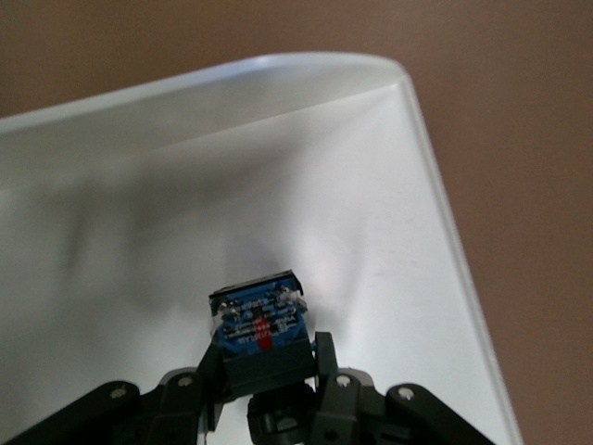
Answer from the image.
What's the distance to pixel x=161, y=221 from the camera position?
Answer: 19.8 centimetres
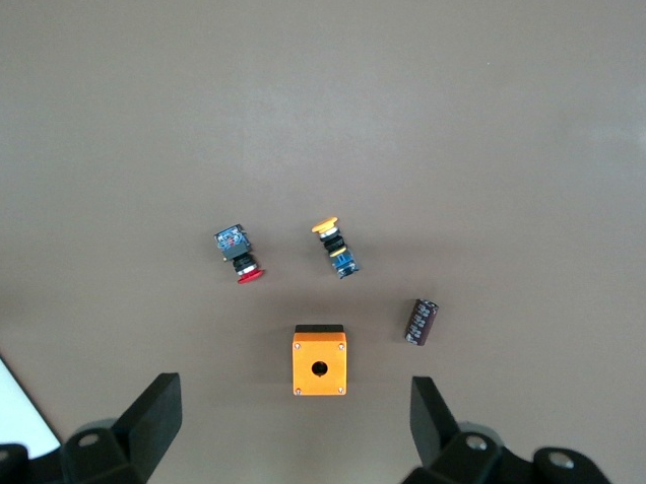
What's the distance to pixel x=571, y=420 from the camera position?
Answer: 61.2 centimetres
